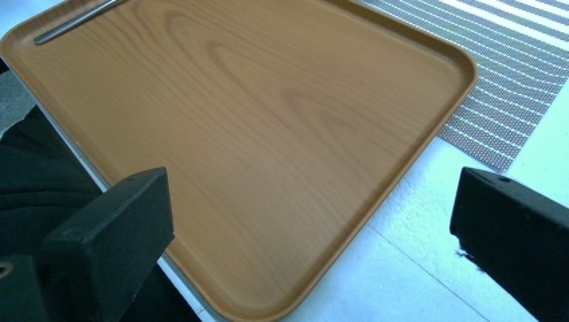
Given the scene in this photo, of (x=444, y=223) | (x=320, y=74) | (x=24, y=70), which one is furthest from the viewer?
(x=24, y=70)

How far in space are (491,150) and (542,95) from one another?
0.074 metres

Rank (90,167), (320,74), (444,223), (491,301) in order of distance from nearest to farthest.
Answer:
(491,301), (444,223), (90,167), (320,74)

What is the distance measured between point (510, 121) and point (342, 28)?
0.160 metres

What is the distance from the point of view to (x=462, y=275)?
166mm

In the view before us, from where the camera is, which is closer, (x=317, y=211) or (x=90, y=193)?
(x=317, y=211)

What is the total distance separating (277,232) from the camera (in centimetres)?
18.1

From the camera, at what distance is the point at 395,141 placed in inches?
8.26

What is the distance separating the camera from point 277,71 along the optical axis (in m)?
0.253

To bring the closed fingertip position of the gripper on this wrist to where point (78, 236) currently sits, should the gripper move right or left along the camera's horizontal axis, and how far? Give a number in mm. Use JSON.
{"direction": "left", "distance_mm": 48}

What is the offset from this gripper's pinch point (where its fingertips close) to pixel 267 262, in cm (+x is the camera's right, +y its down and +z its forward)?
(-1.8, 5.4, 6.0)

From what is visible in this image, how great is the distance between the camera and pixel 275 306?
0.159 meters

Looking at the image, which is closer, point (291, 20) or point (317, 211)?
point (317, 211)

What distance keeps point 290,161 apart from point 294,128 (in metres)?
0.029

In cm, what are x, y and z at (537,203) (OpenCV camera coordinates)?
(6.1, 1.0, 6.9)

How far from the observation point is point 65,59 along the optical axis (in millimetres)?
278

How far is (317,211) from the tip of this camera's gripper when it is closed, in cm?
8.0

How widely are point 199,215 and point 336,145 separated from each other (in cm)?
10.6

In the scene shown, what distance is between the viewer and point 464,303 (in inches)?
6.24

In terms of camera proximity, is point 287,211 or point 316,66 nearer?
point 287,211

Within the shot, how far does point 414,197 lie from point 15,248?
24.4 cm

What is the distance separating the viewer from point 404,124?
0.711 feet

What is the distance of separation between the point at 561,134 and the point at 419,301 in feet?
0.543

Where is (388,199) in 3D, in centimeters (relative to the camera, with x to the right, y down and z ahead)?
(6.9, 2.5, 19.1)

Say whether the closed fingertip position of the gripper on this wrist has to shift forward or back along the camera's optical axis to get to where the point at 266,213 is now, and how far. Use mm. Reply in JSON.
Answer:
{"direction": "forward", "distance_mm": 76}

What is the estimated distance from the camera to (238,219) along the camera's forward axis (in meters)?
0.187

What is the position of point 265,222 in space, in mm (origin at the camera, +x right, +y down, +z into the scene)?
(-12, 39, 185)
